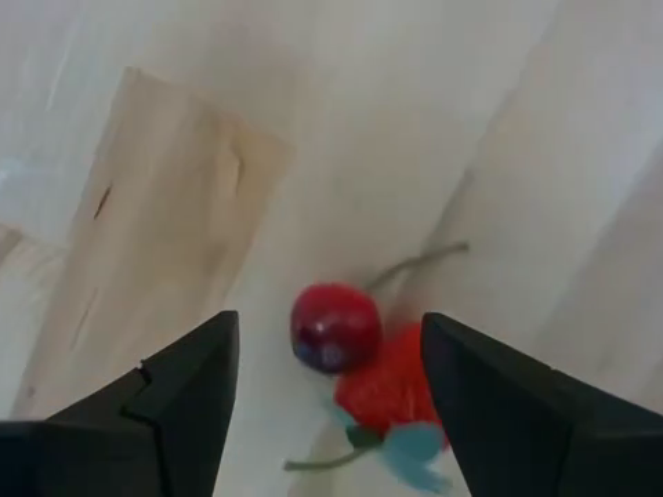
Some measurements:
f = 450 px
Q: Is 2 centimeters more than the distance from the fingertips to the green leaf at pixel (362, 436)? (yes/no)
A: No
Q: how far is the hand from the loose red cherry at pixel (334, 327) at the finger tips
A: I'd put it at 0.4 centimeters.
